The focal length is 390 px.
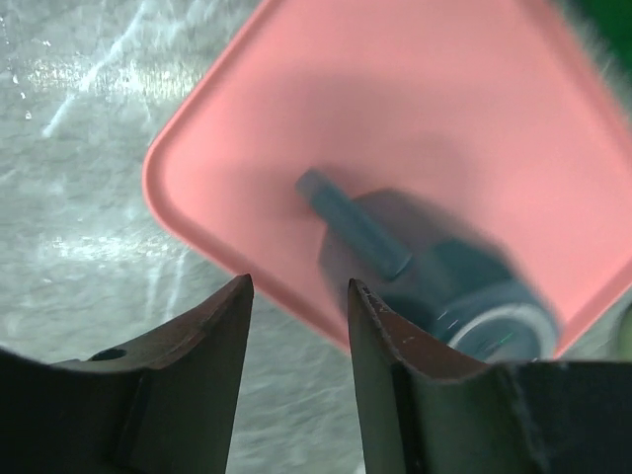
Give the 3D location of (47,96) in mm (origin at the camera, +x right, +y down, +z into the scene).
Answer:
(-127, -68, 182)

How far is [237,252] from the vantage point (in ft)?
0.732

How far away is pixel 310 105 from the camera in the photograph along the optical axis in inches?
8.04

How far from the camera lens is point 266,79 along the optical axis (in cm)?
19.6

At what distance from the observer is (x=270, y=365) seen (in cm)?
25.6

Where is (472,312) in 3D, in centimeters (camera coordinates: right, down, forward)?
(6.1, 2.8, 14.9)

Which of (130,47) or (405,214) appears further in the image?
(405,214)

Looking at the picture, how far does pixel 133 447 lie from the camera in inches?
2.39

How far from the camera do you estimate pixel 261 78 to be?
0.640ft

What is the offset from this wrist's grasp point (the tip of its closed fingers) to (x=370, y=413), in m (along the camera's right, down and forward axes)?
(0.019, 0.022, -0.061)

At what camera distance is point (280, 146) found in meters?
0.209

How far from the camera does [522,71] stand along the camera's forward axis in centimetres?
22.1

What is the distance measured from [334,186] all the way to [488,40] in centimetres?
11.7

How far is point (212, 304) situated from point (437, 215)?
171 millimetres

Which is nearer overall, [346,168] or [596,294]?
[346,168]

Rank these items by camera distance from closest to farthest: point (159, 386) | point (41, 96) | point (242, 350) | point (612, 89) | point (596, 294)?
point (159, 386)
point (242, 350)
point (41, 96)
point (612, 89)
point (596, 294)

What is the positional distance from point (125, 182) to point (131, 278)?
2.18 inches

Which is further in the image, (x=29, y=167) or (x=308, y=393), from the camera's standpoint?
(x=308, y=393)

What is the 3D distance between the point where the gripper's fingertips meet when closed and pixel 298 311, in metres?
0.095

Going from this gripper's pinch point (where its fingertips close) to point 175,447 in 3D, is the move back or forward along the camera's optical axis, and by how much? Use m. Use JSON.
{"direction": "back", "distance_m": 0.076}

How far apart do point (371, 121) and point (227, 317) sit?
147 millimetres

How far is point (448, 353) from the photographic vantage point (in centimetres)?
7.8

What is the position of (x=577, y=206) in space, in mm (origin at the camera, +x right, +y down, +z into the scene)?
(178, -22, 260)

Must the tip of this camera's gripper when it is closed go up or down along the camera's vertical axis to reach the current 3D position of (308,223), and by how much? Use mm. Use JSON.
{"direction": "up", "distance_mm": 27}

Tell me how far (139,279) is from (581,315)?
1.018 ft

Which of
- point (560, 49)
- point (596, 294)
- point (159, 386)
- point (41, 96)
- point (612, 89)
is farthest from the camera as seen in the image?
point (596, 294)
